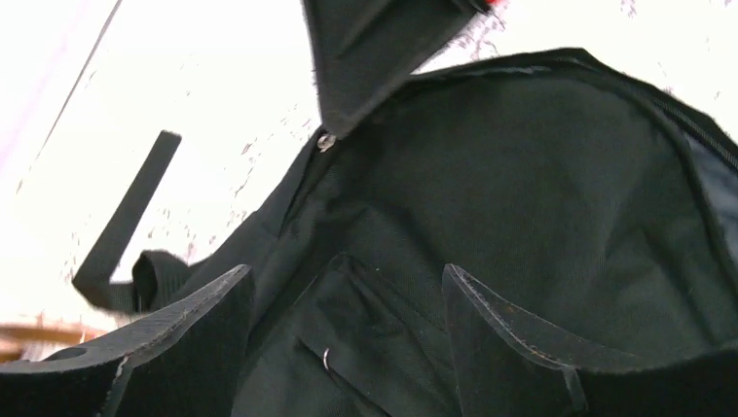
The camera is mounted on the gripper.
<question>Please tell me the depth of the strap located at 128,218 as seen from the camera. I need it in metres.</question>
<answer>0.384</answer>
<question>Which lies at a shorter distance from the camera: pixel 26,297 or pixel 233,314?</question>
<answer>pixel 233,314</answer>
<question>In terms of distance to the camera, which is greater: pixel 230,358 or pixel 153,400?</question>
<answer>pixel 230,358</answer>
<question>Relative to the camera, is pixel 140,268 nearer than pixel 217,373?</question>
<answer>No</answer>
